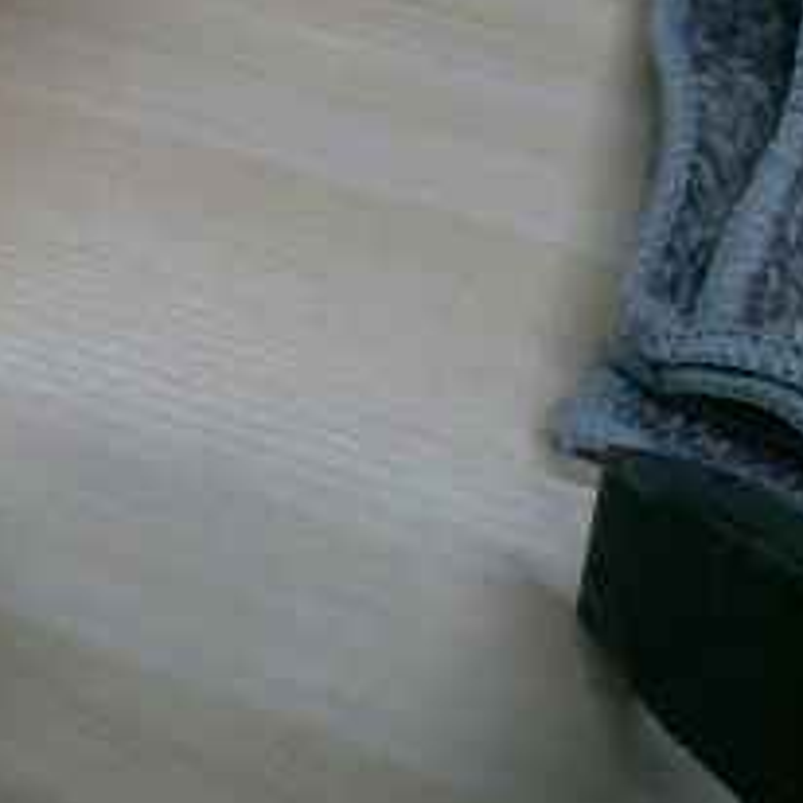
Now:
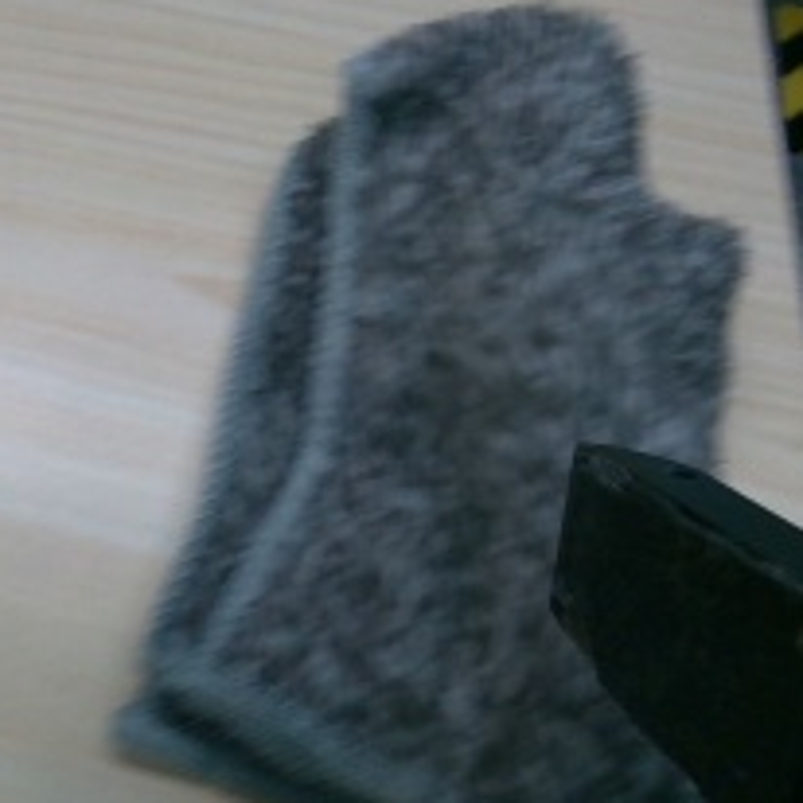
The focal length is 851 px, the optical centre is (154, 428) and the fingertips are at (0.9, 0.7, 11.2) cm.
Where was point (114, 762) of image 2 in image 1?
[559, 466]
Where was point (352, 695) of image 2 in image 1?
out of view
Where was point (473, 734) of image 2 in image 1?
out of view
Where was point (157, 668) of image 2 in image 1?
[639, 340]
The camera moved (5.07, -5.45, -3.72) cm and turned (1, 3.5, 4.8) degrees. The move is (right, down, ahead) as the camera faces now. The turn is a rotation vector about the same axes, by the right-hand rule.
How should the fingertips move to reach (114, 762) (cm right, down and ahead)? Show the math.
Match in image 1: (559, 466)
Lens distortion: small
Without the rotation = (559, 466) rotated by (-1, -3.5, -4.8) degrees = (500, 449)
Shift in x = 500 − 114 = 386 px
Pixels from centre = 500 − 154 = 346 px
Depth = (focal length × move right − pixels from centre × move ahead) ÷ shift = (851 × 5.07 − 346 × (-3.72)) ÷ 386 = (4314.57 − (-1287.12)) ÷ 386 = 5601.69 ÷ 386 = 14.5 cm
Right of the camera = (x − centre x) × depth ÷ focal length = (114 − 154) × 14.5 ÷ 851 = -0.7 cm
Down from the camera = (y − centre y) × depth ÷ focal length = (762 − 428) × 14.5 ÷ 851 = 5.7 cm
Offset = (right, down, depth) − fingertips = (-0.7, 5.7, 14.5) − (0.9, 0.7, 11.2) = (-1.6, 5.0, 3.3) cm
Between the fingers? no
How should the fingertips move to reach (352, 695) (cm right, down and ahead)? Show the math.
Match in image 1: out of view, so can't triangulate
Estimated depth ≈ 13.5 cm
Right of the camera = (x − centre x) × depth ÷ focal length = (352 − 154) × 13.5 ÷ 851 = 3.1 cm
Down from the camera = (y − centre y) × depth ÷ focal length = (695 − 428) × 13.5 ÷ 851 = 4.2 cm
Offset = (right, down, depth) − fingertips = (3.1, 4.2, 13.5) − (0.9, 0.7, 11.2) = (2.2, 3.5, 2.3) cm
Between the fingers? no
